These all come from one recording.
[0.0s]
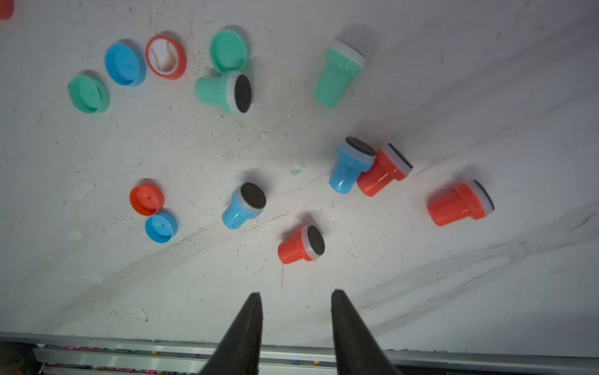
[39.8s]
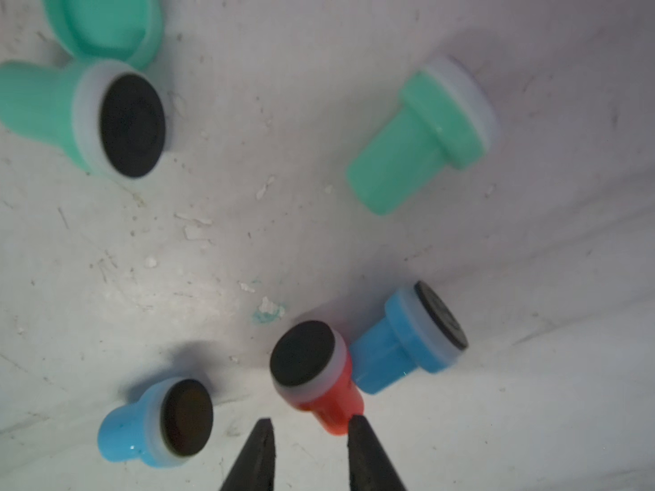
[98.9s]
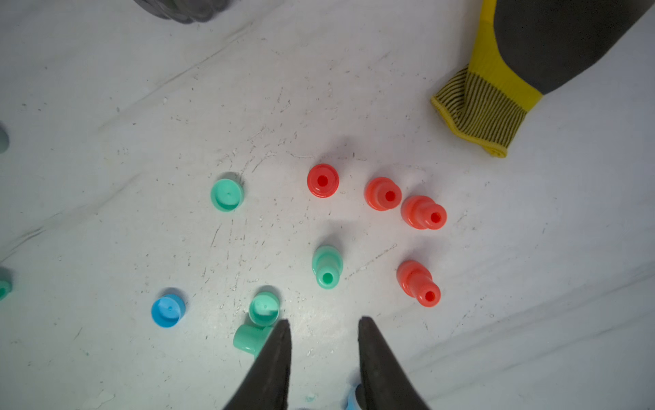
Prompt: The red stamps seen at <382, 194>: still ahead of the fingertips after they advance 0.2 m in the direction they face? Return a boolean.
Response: False

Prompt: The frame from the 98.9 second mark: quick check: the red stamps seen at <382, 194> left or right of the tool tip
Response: Right

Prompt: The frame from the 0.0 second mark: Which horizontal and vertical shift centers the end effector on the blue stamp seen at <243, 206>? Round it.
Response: Left: 0.04 m, up: 0.00 m

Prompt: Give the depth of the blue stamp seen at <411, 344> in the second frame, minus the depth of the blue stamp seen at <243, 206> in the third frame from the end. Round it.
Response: -0.07 m

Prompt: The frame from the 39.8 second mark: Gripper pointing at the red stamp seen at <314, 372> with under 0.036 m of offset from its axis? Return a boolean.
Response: True

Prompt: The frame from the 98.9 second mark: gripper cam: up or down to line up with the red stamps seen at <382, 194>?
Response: Up

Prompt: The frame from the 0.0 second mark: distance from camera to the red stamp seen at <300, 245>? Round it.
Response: 0.17 m

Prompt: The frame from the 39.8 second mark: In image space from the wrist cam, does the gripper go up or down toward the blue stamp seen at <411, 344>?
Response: Up

